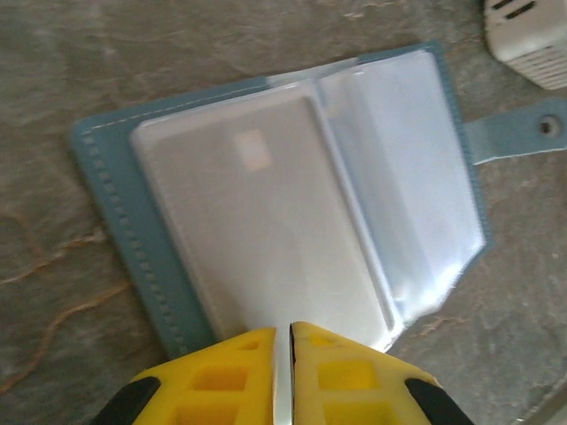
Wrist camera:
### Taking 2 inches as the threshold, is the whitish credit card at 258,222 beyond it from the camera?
Yes

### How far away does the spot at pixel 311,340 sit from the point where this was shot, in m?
Looks like 0.080 metres.

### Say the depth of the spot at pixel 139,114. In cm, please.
The camera is 8.9 centimetres from the spot at pixel 139,114.

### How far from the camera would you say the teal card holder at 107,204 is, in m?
The teal card holder at 107,204 sits about 0.084 metres away.

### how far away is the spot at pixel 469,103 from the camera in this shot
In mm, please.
183 millimetres, roughly.

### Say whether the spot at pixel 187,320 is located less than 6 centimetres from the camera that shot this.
No

